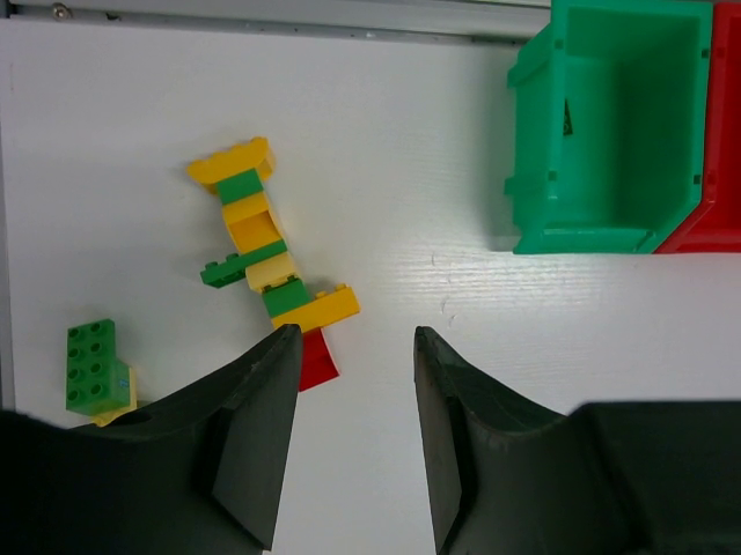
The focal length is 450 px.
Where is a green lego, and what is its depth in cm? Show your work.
Position in the image: (96, 375)
Endpoints: (97, 322), (97, 413)
Apparent size = 413 - 322 = 91 px
Actual size ≈ 6.8 cm
Distance = focal length * actual size / apparent size = 450 * 6.8 / 91 = 33.6 cm
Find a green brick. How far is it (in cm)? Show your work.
Position in the image: (246, 184)
Endpoints: (218, 195), (259, 178)
Apparent size = sqrt((259 - 218)^2 + (195 - 178)^2) = 44 px
Actual size ≈ 3.1 cm
Distance = focal length * actual size / apparent size = 450 * 3.1 / 44 = 31.7 cm
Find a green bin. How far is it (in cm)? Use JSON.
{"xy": [610, 80], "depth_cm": 38.8}
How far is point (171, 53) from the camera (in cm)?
35.1
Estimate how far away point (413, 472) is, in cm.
39.8
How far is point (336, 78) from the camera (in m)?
0.37
